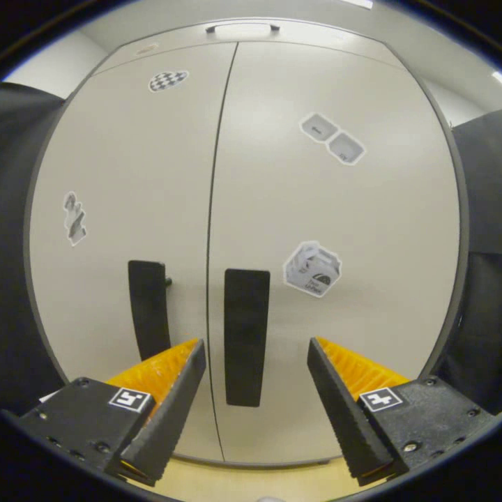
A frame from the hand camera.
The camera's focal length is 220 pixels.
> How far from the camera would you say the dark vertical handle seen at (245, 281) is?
about 15.6 centimetres
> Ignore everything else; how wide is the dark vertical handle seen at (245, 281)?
about 3.1 centimetres
